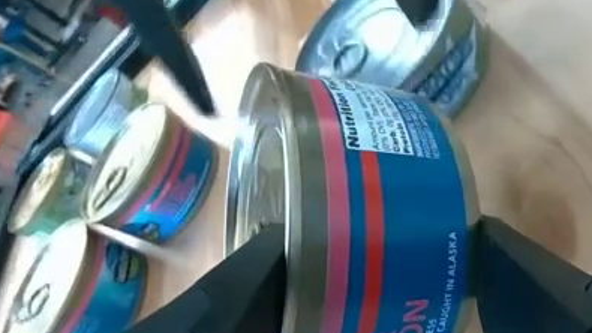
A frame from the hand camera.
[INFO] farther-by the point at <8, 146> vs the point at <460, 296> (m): 4.41
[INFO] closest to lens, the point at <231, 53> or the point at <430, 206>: point at <430, 206>
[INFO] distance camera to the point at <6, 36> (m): 4.70
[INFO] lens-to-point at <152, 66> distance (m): 0.52
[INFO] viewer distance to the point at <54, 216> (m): 0.44
